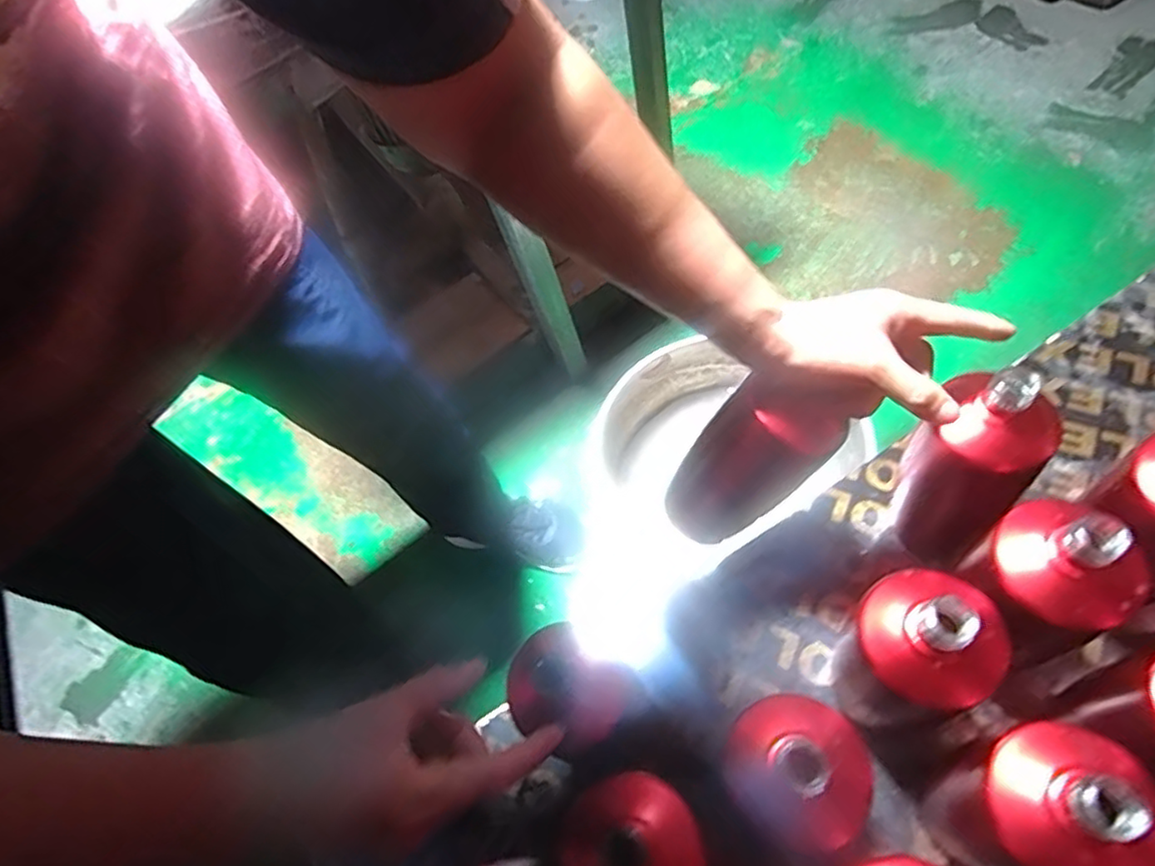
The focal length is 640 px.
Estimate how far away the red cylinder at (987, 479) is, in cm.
49.1
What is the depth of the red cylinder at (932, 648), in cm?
43.2
